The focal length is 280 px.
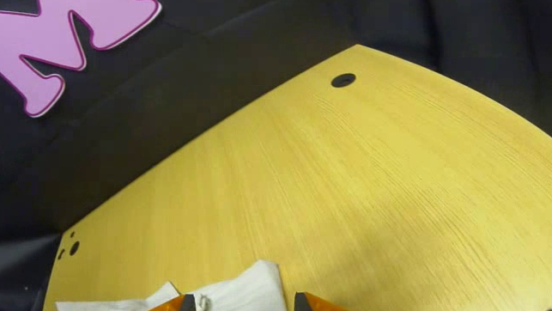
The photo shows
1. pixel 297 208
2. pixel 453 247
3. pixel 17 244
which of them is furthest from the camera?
pixel 17 244

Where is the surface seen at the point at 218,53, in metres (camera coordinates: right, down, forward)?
(-0.117, -0.252, 0.550)

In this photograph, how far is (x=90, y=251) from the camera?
53.9cm

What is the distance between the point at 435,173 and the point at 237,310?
0.319 meters

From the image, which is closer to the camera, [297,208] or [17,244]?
[297,208]

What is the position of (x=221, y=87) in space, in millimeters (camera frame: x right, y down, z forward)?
(-120, -180, 607)

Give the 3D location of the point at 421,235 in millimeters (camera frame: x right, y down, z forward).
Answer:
(169, 96, 268)

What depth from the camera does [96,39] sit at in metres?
0.402

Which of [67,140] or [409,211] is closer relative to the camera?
[409,211]

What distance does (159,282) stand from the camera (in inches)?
15.12

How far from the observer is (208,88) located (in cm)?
59.3

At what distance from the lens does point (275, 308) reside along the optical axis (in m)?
0.273

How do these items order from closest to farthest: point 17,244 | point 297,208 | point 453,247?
point 453,247, point 297,208, point 17,244

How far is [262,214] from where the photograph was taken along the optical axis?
1.336ft

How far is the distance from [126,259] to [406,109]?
618 millimetres

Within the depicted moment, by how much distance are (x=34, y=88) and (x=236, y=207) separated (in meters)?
0.503

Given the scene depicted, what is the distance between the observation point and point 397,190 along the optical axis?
1.083ft

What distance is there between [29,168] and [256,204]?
0.576m

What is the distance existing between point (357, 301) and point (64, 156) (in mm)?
674

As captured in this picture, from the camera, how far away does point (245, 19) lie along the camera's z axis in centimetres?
52.1

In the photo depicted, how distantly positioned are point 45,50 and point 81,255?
0.583 meters

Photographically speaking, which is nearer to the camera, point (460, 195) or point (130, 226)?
point (460, 195)

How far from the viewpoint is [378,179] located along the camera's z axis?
1.174 feet
